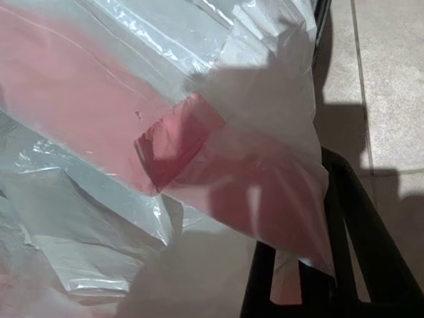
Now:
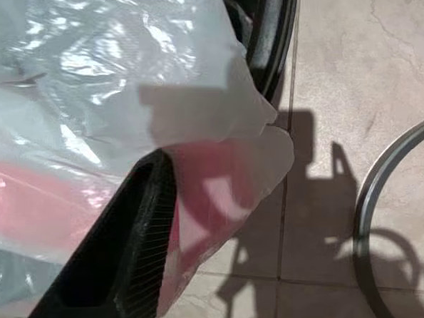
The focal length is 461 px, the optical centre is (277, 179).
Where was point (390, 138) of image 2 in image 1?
out of view
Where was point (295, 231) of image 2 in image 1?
[379, 127]
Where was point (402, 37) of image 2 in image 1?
out of view
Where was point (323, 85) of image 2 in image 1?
out of view
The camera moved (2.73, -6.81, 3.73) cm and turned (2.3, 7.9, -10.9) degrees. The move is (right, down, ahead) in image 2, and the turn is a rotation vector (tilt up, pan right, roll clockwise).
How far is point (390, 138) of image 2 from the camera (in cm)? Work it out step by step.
In image 1: out of view, so can't triangulate
Estimated depth ≈ 42.1 cm
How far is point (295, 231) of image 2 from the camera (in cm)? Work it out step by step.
In image 1: (379, 127)
Lens distortion: small
Corrected for the turn = (379, 127) rotated by (-2.3, -7.9, 10.9) degrees = (320, 160)
Parallax in y = 160 - 231 = -71 px
Pixels from centre = 160 - 179 = -19 px
Depth = (focal length · move down - pixels from centre · move ahead) / parallax = (461 · (-6.81) - (-19) · 3.73) / (-71) = (-3139.41 - (-70.87)) / (-71) = -3068.54 / (-71) = 43.2 cm
